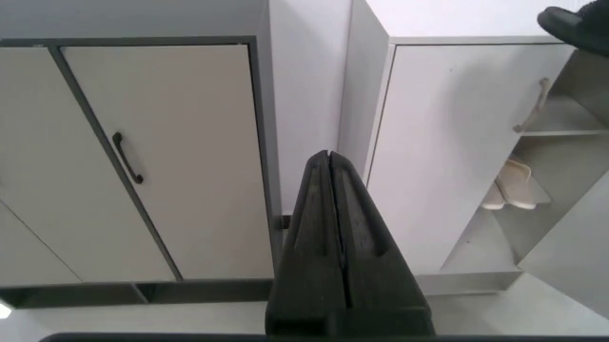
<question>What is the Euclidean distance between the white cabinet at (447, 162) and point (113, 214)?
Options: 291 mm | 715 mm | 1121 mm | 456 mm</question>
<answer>715 mm</answer>
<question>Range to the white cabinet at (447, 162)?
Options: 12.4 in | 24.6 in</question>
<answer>24.6 in</answer>
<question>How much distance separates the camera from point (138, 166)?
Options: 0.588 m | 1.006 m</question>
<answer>0.588 m</answer>
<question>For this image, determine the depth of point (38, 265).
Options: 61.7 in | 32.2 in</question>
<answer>32.2 in</answer>
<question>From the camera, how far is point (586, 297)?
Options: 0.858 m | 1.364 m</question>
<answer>0.858 m</answer>
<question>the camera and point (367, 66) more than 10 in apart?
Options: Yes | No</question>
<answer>Yes</answer>
